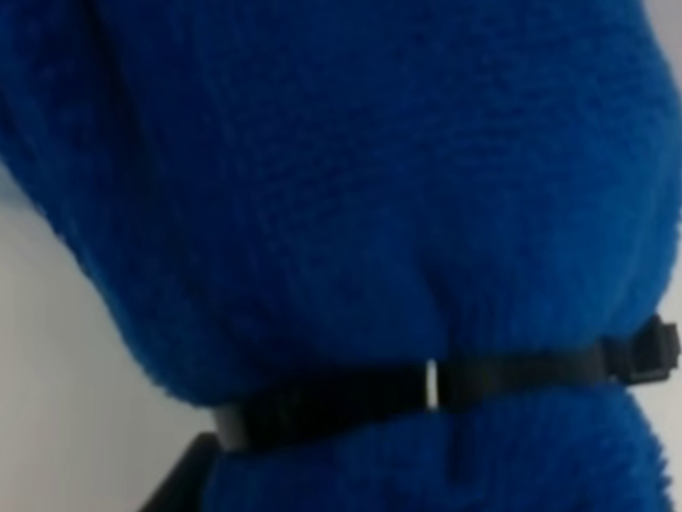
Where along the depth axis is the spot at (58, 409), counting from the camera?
Around 32.9 centimetres.

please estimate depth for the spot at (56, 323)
Around 34.0 centimetres.

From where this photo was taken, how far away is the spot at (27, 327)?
It's 33.8 centimetres away.

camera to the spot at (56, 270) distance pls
It's about 34.6 centimetres away.

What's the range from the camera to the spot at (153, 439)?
It's about 33.2 centimetres away.

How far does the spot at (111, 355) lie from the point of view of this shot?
It's 33.9 centimetres away.

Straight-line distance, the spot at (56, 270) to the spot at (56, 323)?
It comes to 1.8 centimetres.

